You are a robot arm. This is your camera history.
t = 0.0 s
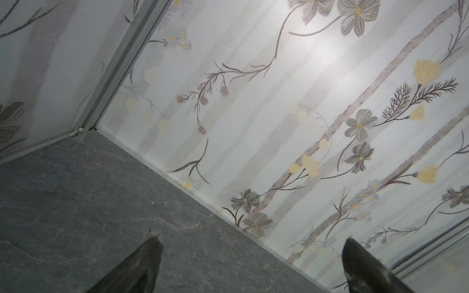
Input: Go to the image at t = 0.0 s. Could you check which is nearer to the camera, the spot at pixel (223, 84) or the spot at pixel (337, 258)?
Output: the spot at pixel (223, 84)
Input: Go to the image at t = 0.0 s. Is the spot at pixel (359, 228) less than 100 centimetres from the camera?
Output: yes
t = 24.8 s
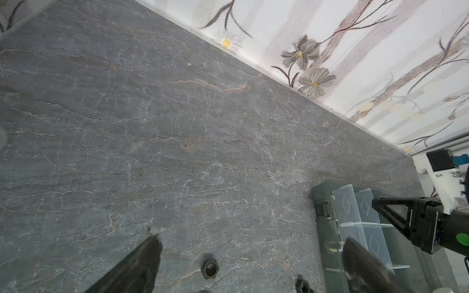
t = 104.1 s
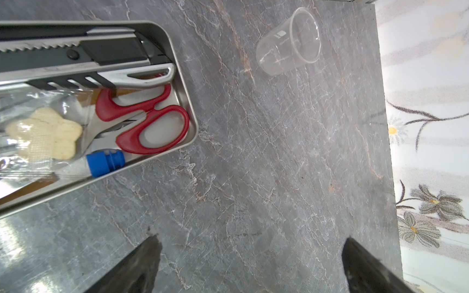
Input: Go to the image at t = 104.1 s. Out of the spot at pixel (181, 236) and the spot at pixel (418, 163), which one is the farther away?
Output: the spot at pixel (418, 163)
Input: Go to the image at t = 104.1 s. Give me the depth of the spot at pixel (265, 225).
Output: 22.8 centimetres
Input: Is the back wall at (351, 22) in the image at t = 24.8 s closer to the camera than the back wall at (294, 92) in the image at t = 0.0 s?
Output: yes
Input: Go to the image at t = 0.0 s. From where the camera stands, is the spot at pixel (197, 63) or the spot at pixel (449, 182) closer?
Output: the spot at pixel (197, 63)
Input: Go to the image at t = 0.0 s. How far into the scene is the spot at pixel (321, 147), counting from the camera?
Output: 56.7 centimetres
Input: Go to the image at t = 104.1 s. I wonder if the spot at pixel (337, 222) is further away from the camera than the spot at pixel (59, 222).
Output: yes
